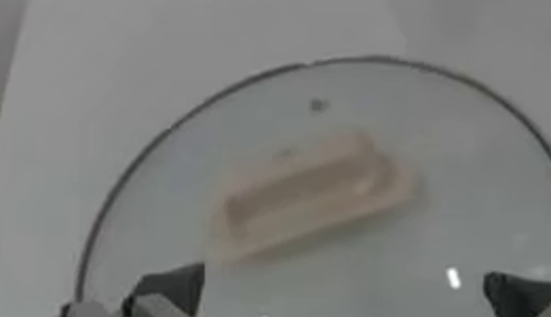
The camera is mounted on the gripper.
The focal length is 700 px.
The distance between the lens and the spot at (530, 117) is 41.4 cm.
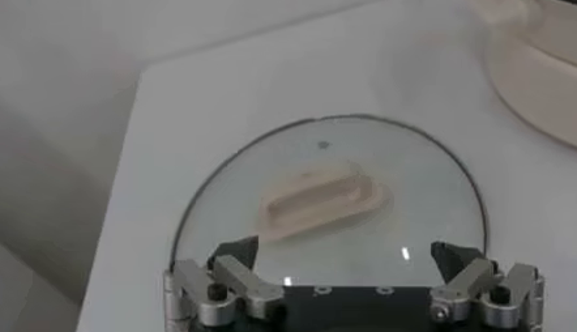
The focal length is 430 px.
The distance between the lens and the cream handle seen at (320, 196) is 36.0 cm.
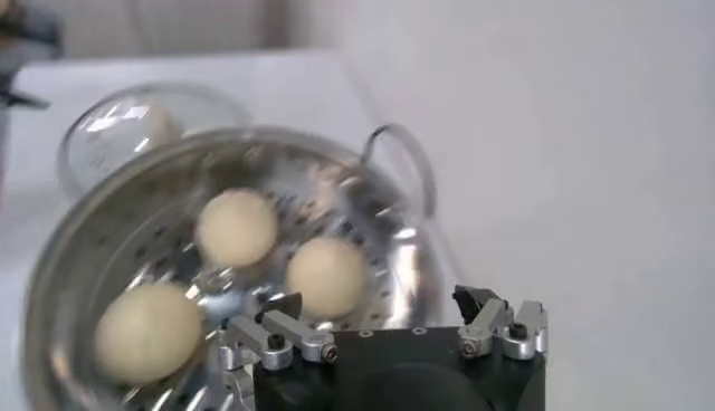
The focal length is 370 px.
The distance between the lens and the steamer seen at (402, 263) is 34.8 cm.
